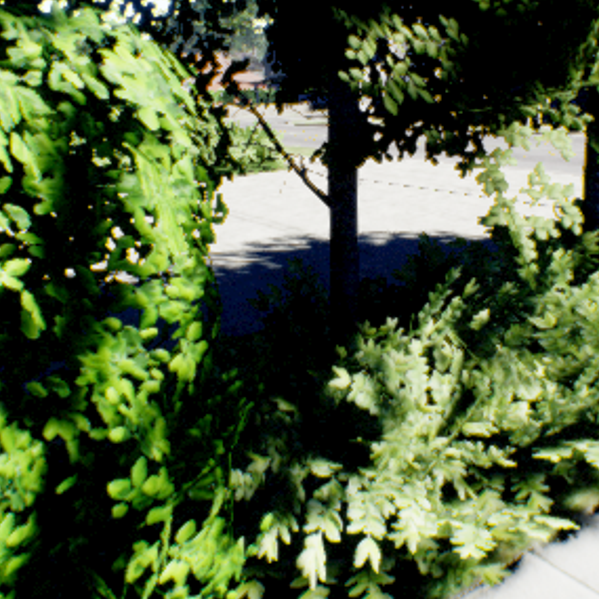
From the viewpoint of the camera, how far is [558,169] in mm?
15081

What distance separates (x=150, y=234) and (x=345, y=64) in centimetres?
137

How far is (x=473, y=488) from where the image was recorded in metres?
3.10

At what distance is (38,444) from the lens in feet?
6.37

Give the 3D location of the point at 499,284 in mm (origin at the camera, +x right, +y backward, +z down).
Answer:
(1169, -3848, -108)

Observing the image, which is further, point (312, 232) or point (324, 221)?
point (324, 221)

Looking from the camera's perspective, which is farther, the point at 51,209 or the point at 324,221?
the point at 324,221

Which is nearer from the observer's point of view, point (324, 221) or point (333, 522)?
point (333, 522)

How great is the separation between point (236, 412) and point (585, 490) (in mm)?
2072

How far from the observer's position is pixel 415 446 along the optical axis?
2.89m

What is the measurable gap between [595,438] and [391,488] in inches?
59.9

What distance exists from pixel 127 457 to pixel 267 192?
466 inches

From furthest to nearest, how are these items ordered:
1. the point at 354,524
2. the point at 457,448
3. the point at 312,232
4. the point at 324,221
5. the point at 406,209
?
the point at 406,209, the point at 324,221, the point at 312,232, the point at 457,448, the point at 354,524

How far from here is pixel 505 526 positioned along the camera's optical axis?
9.28 ft

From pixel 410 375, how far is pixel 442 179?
1181 cm

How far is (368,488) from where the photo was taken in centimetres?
281

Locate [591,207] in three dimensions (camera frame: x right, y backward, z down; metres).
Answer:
(1.84, -4.04, -0.60)

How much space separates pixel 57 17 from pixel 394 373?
1877 millimetres

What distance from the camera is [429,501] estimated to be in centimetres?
297

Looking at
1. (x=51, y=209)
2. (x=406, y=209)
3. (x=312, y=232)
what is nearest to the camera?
(x=51, y=209)

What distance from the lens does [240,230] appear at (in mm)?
10189

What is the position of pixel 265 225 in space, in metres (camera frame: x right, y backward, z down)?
(-0.48, -10.40, -1.21)

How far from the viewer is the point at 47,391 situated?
185 centimetres
